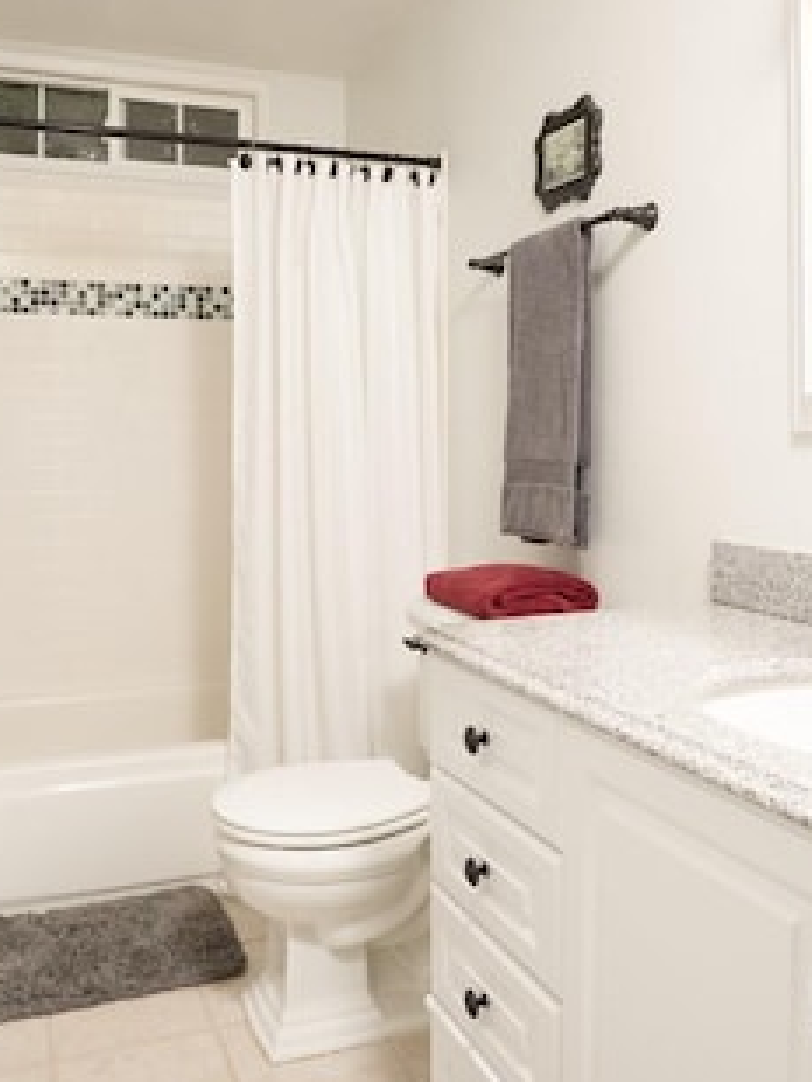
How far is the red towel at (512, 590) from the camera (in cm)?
202.0
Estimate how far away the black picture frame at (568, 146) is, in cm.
219.1
